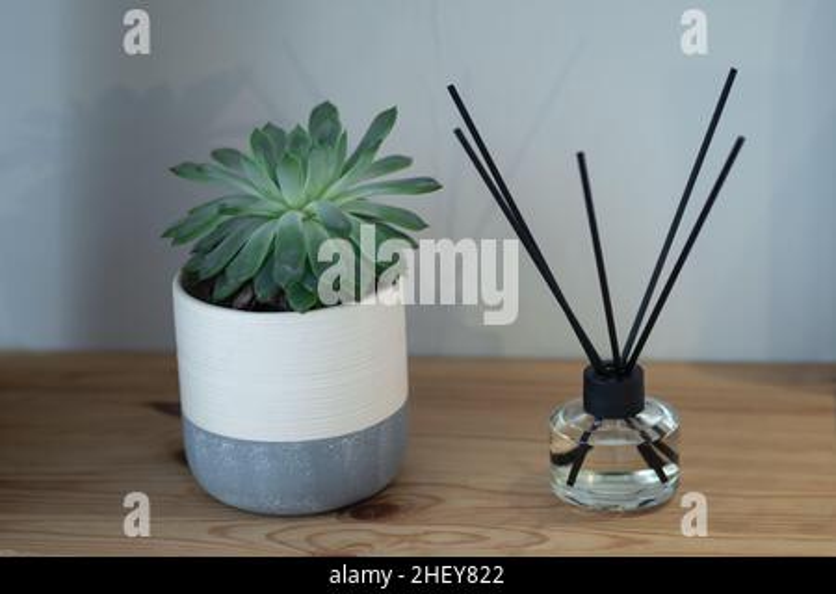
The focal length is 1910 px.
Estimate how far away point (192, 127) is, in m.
1.056
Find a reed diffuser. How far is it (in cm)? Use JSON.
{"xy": [612, 400], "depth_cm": 91.1}
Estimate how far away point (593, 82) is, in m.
1.028
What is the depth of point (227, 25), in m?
1.035
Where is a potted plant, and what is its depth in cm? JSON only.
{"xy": [279, 322], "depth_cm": 87.9}
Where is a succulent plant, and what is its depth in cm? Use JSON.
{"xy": [290, 210], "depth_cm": 90.7}
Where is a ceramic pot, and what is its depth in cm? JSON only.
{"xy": [292, 401], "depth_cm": 89.1}
